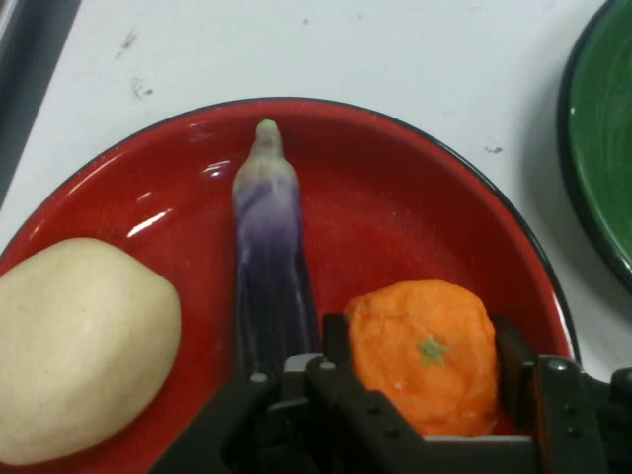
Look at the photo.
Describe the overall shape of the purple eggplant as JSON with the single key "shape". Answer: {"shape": "elongated"}
Please compare the spot at (x=80, y=341) and the orange at (x=424, y=355) and say which is nearer to the camera. Answer: The orange
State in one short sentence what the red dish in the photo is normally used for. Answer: It is normally used for holding or serving food.
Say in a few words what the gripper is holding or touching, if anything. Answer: An orange, mandarin-like fruit
What's the camera depth reading for pixel (x=486, y=388) (cm)? No need to be exact. Answer: 16 centimetres
